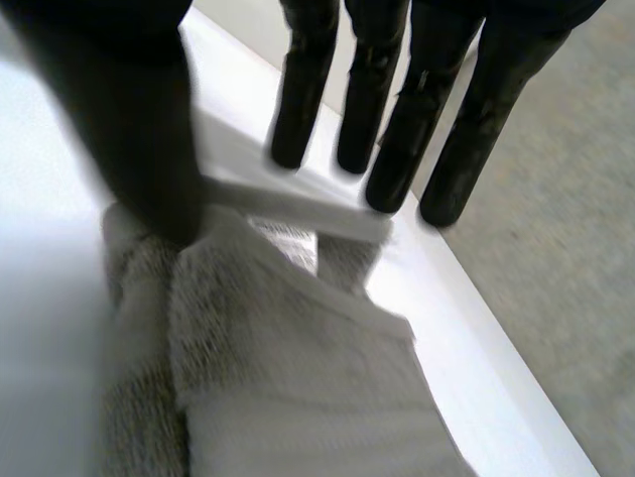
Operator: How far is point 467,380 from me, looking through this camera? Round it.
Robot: 41 centimeters
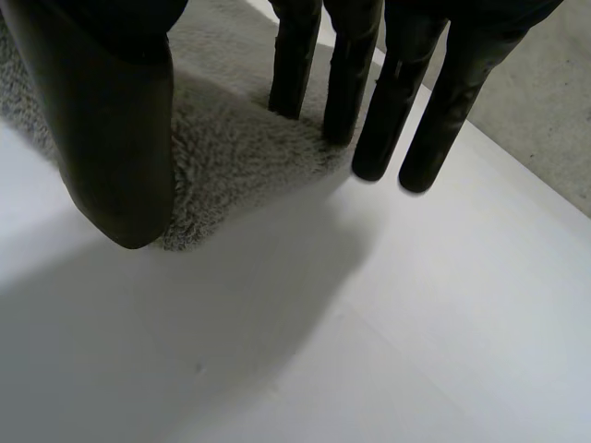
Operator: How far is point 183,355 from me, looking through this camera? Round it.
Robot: 11 centimeters
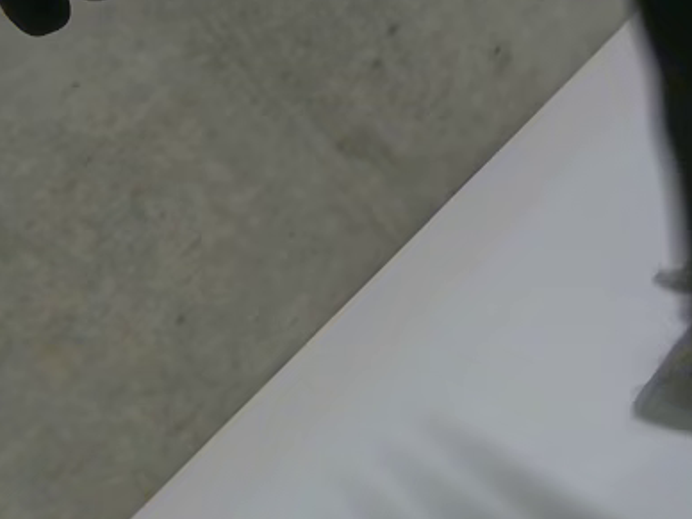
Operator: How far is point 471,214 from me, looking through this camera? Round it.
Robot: 65 centimeters
